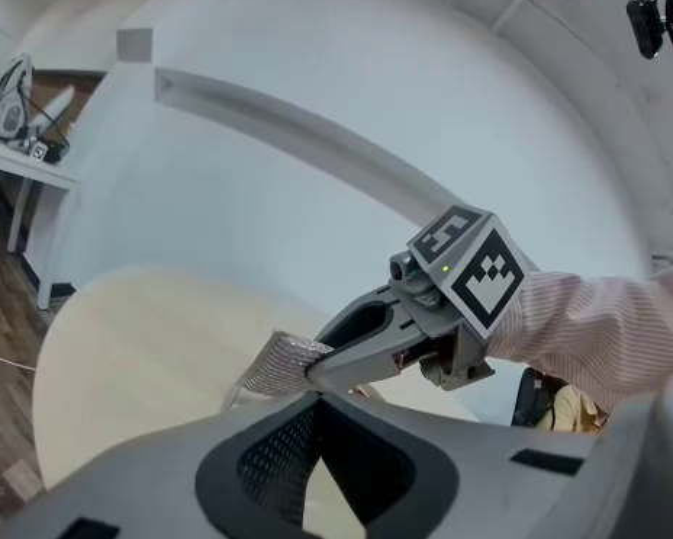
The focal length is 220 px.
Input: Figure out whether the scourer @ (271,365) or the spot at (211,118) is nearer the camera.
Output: Looks like the scourer @ (271,365).
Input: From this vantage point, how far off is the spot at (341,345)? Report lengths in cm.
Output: Around 21.2 cm.
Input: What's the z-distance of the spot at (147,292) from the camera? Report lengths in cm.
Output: It's 28.4 cm away.
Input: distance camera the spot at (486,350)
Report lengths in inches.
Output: Approximately 5.9 in.
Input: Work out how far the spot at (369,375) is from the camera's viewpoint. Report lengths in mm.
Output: About 165 mm.
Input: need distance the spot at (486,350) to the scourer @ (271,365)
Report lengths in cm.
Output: Estimated: 17.7 cm.
